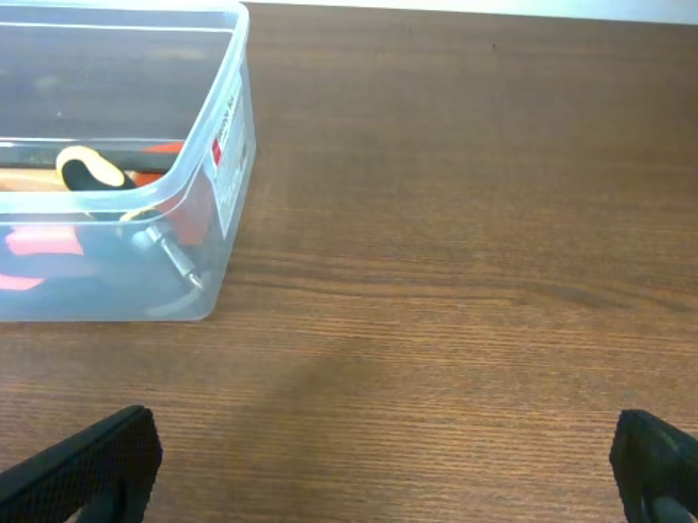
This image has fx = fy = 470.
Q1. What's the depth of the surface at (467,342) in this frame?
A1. 9.8 in

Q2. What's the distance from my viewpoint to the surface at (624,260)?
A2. 11.2 in

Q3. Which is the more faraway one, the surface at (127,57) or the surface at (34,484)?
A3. The surface at (127,57)

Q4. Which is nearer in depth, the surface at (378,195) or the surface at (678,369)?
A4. The surface at (678,369)

